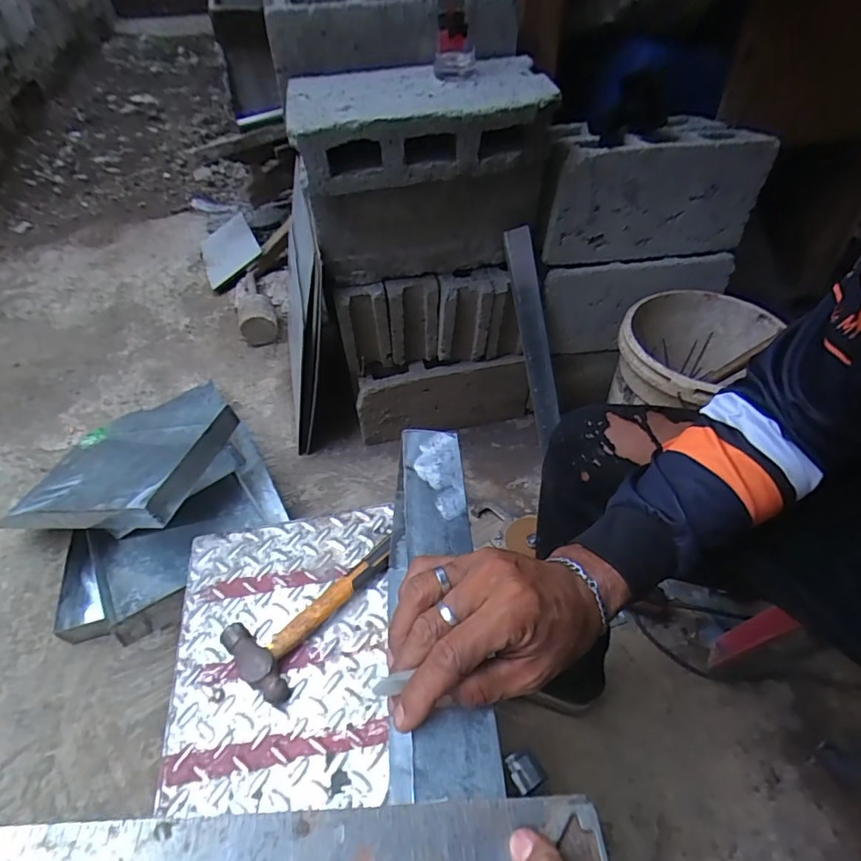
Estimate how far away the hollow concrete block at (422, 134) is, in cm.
77.4
